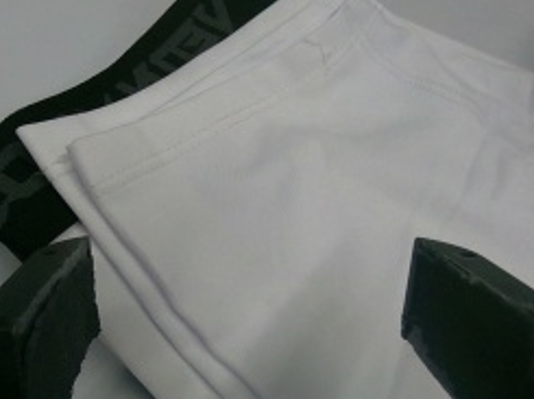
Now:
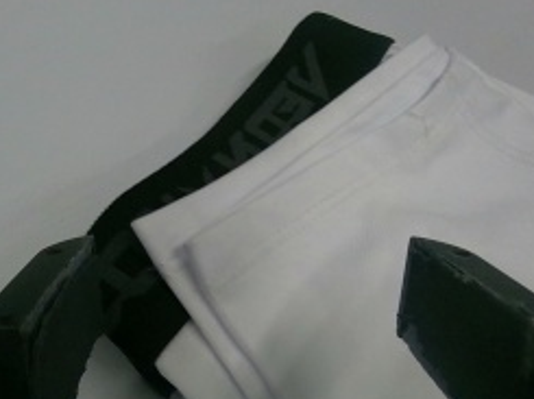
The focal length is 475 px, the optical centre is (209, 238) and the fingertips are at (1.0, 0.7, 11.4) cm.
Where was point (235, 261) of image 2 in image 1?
[125, 168]
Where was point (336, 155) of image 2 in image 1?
[236, 80]
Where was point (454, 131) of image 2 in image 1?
[353, 60]
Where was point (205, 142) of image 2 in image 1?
[110, 73]
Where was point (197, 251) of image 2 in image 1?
[82, 155]
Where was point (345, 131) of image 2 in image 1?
[245, 58]
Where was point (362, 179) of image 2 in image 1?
[261, 102]
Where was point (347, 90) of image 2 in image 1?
[249, 22]
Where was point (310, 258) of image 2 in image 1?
[206, 169]
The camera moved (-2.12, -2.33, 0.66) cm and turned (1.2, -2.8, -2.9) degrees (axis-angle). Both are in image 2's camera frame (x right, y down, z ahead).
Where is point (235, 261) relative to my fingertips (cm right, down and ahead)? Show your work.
Same point in image 1: (125, 168)
Lens distortion: small
Without the rotation = (125, 168) rotated by (-1.2, 2.8, 2.9) degrees = (152, 175)
Parallax in y = 175 - 261 = -86 px
Pixels from centre = 175 - 238 = -63 px
Depth = (focal length * move down - pixels from centre * move ahead) / parallax = (475 * (-2.33) - (-63) * 0.66) / (-86) = (-1106.75 - (-41.58)) / (-86) = -1065.17 / (-86) = 12.4 cm
Right of the camera = (x - centre x) * depth / focal length = (235 - 209) * 12.4 / 475 = 0.7 cm
Down from the camera = (y - centre y) * depth / focal length = (261 - 238) * 12.4 / 475 = 0.6 cm
From the fingertips = (right, down, depth) - fingertips = (0.7, 0.6, 12.4) - (1.0, 0.7, 11.4) = (-0.3, -0.1, 1.0) cm
If I closed now, would that point be between the fingertips? maybe
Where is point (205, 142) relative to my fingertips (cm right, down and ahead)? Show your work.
Same point in image 1: (110, 73)
Lens distortion: small
Without the rotation = (110, 73) rotated by (-1.2, 2.8, 2.9) degrees = (143, 81)
Parallax in x = 143 - 205 = -62 px
Pixels from centre = 143 - 209 = -66 px
Depth = (focal length * move right - pixels from centre * move ahead) / parallax = (475 * (-2.12) - (-66) * 0.66) / (-62) = (-1007 - (-43.56)) / (-62) = -963.44 / (-62) = 15.5 cm
Right of the camera = (x - centre x) * depth / focal length = (205 - 209) * 15.5 / 475 = -0.1 cm
Down from the camera = (y - centre y) * depth / focal length = (142 - 238) * 15.5 / 475 = -3.1 cm
From the fingertips = (right, down, depth) - fingertips = (-0.1, -3.1, 15.5) - (1.0, 0.7, 11.4) = (-1.1, -3.8, 4.1) cm
If I closed now, would that point be between the fingertips? no
